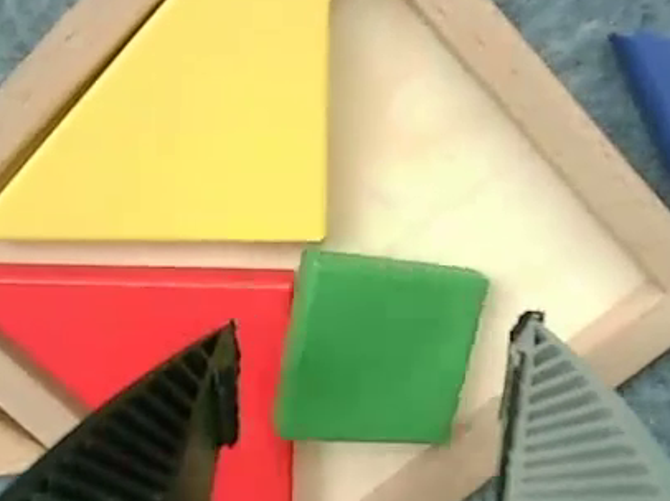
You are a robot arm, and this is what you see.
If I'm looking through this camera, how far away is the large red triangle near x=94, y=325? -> 146 mm.
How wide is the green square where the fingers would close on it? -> 35 mm.
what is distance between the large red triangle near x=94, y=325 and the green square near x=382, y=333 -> 56 mm.
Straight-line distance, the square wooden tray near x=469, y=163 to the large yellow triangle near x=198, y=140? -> 51 mm.
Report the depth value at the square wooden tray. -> 141 mm.
